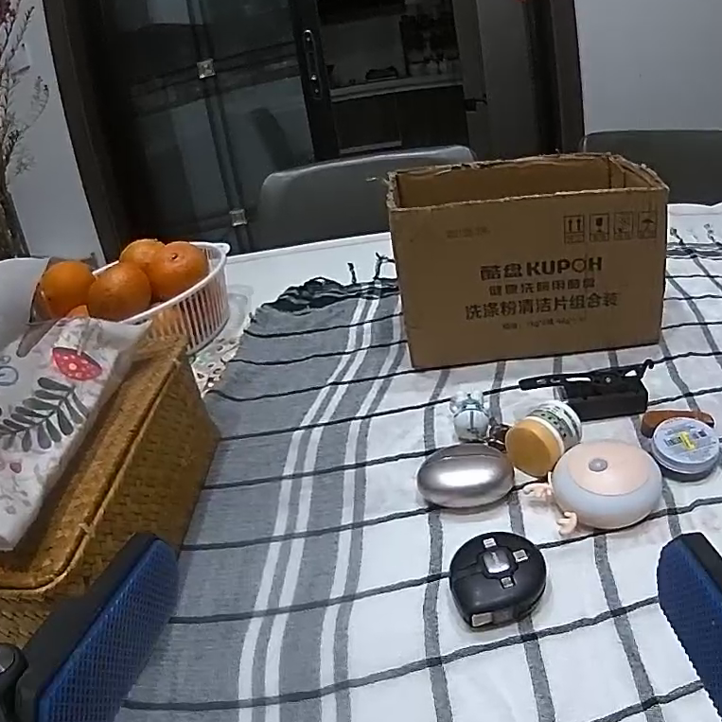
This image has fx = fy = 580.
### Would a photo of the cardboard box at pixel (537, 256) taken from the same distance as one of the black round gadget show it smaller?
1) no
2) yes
1

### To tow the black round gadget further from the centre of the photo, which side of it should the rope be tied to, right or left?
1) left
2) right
2

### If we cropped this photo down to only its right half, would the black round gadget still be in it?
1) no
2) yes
2

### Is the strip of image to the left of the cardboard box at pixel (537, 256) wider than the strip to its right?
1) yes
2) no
1

